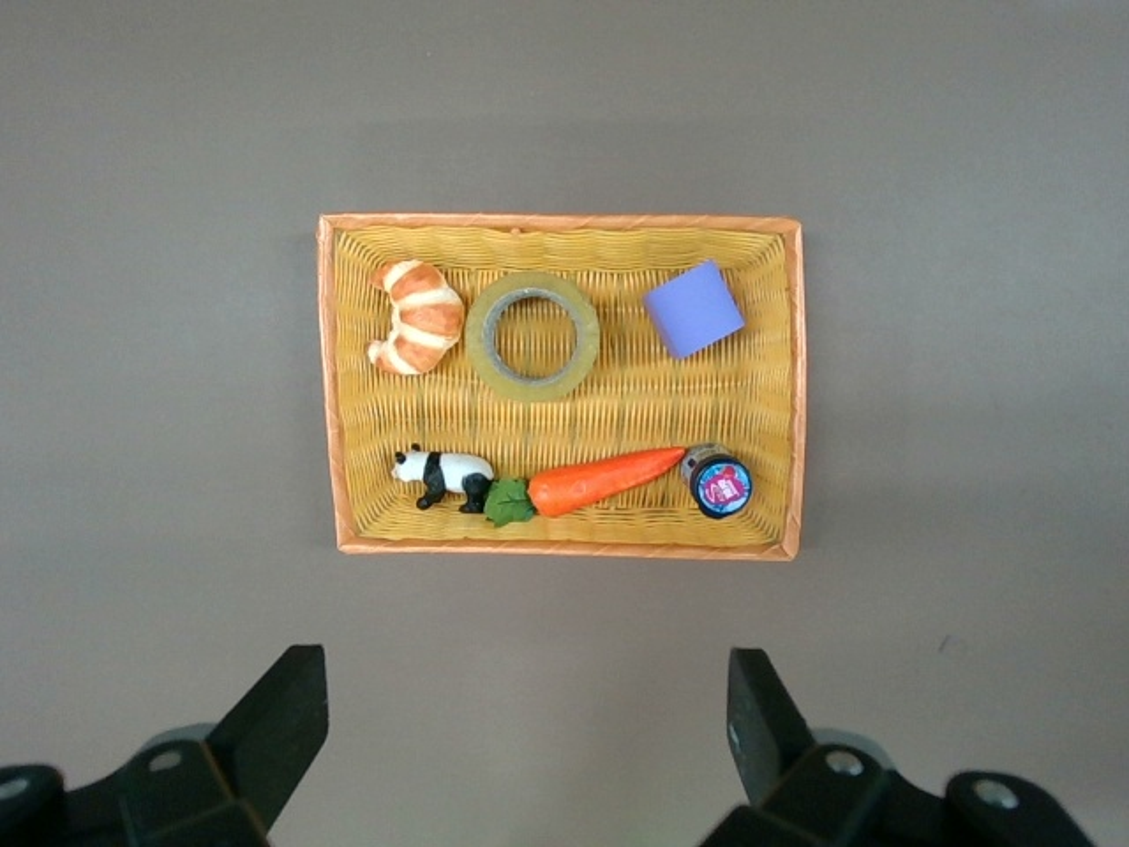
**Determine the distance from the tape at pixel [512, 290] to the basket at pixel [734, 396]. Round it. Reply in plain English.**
Somewhere around 0.22 m.

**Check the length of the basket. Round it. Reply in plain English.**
Roughly 0.40 m at its longest.

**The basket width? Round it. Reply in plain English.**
Roughly 0.28 m.

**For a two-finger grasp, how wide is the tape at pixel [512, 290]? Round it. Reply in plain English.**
0.11 m, roughly.

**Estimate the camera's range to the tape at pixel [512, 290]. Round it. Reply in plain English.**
I'd estimate 0.57 m.

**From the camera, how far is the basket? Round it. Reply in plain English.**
That's 0.62 m.

